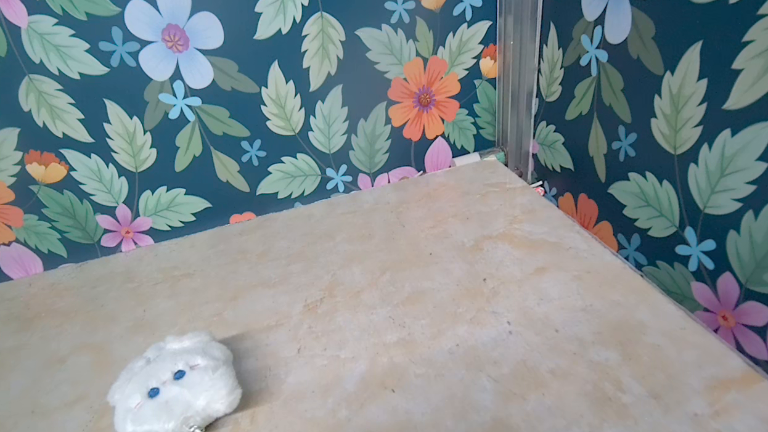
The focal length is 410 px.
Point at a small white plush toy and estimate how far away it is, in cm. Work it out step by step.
Location: (174, 394)
Edge pixels: (113, 419), (238, 382)
Apparent span = sqrt((238 - 113)**2 + (419 - 382)**2) = 130 px
True span ~ 7.2 cm
Depth = focal length * true span / apparent span = 410 * 7.2 / 130 = 22.7 cm
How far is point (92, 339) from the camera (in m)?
0.350
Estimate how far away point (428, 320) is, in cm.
30.2
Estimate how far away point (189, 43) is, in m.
0.413
